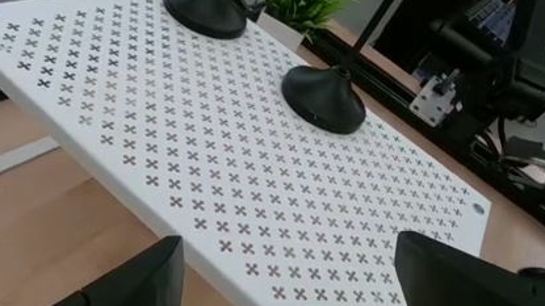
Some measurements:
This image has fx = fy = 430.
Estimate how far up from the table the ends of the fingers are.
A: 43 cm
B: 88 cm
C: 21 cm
C
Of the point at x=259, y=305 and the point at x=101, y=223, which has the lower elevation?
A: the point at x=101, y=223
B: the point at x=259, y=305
A
